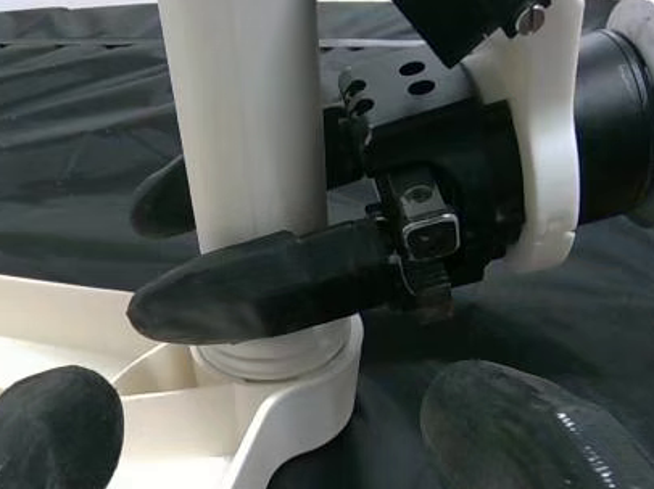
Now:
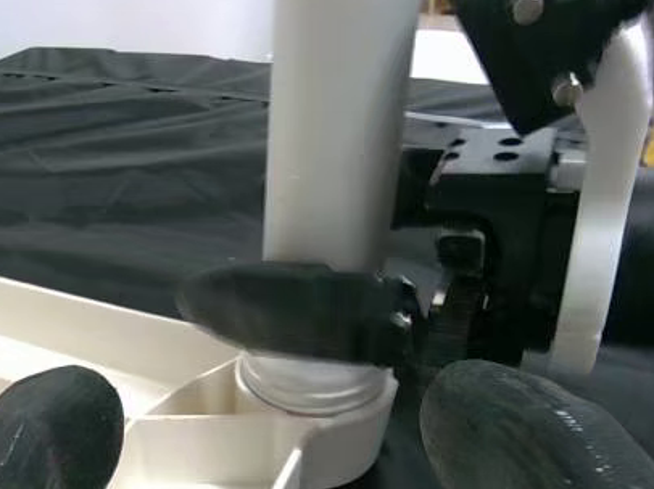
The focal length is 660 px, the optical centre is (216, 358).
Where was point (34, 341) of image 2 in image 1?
out of view
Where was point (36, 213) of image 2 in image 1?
out of view
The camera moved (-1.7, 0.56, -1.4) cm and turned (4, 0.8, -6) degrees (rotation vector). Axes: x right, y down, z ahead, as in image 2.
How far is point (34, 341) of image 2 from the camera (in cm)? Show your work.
In image 1: out of view, so can't triangulate
Depth ~ 24.1 cm
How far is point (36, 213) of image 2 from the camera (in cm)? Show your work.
In image 1: out of view, so can't triangulate
Depth ~ 35.8 cm
